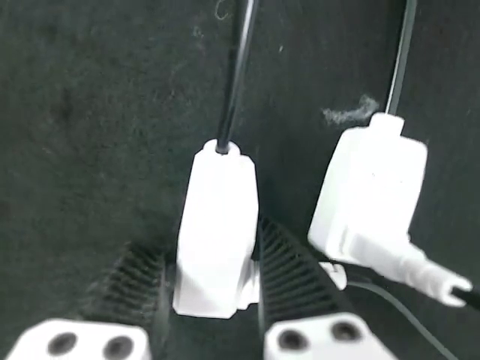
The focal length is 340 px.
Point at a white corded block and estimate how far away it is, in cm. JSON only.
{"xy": [217, 234], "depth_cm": 10.7}
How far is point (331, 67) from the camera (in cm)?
13.1
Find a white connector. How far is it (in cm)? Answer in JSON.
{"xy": [373, 179], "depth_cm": 12.4}
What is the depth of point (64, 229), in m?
0.123
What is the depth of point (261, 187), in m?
0.135
